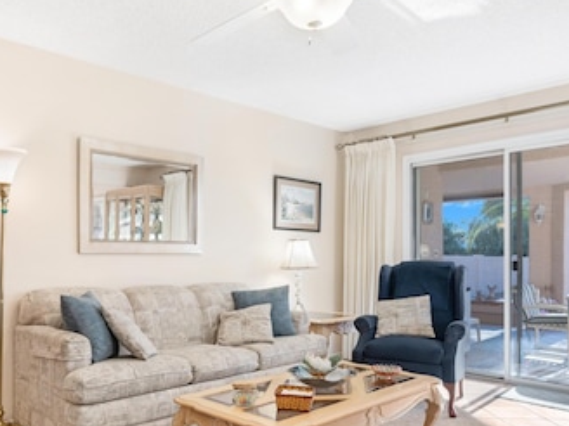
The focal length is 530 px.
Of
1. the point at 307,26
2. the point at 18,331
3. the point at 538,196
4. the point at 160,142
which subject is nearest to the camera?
the point at 307,26

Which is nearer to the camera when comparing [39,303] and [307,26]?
[307,26]

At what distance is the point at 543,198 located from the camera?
4.89 meters

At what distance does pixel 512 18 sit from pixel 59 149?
117 inches

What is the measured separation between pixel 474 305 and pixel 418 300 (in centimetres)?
119

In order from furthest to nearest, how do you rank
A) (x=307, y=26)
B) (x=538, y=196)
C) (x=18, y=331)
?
(x=538, y=196) > (x=18, y=331) > (x=307, y=26)

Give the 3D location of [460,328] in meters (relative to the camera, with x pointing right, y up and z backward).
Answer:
(1.20, -0.81, -3.85)

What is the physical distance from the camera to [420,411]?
3821 mm

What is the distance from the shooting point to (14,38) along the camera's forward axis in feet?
10.7

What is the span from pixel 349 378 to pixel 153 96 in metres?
2.62

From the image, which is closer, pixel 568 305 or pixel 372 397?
pixel 372 397

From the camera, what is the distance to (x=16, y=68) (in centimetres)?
330

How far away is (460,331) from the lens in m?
3.83

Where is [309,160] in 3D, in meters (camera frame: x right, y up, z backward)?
(0.23, 0.55, -5.65)

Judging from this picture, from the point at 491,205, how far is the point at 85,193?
3.63m

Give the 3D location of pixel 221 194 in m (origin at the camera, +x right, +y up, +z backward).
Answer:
(-0.58, 0.16, -4.66)

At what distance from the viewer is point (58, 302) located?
316 cm

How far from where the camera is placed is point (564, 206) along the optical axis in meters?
4.78

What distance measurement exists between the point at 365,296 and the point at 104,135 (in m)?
3.14

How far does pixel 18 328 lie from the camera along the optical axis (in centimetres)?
310

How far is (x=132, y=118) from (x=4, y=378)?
2.09 meters

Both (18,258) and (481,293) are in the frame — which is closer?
(18,258)

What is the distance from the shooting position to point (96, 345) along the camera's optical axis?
9.54 ft
